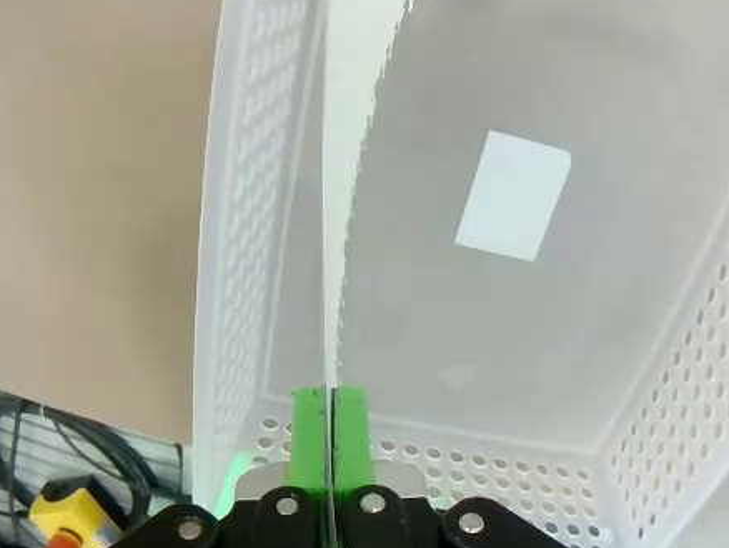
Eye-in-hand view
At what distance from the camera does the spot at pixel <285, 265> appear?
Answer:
25.7cm
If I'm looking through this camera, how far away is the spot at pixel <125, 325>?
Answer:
28.4cm
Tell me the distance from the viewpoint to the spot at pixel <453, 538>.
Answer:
9.4cm
